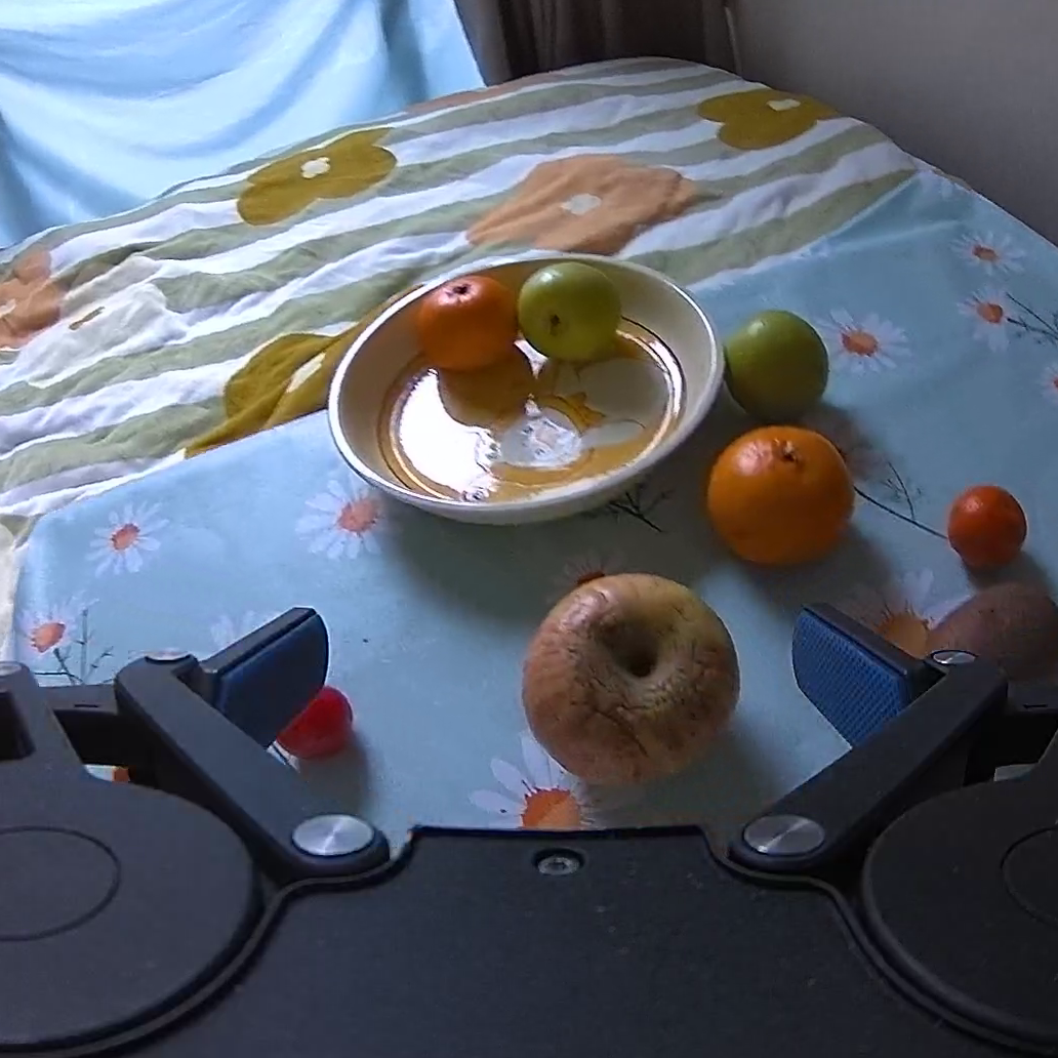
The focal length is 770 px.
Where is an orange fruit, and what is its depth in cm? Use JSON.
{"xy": [465, 324], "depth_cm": 40.2}
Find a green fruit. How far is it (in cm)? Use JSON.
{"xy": [571, 309], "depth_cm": 39.2}
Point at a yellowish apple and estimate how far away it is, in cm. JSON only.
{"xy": [629, 681], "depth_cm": 22.9}
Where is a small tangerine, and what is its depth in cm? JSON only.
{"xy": [986, 527], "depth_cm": 28.1}
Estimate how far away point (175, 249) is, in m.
1.02
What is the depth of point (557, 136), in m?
1.11
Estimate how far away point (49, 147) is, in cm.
128.8
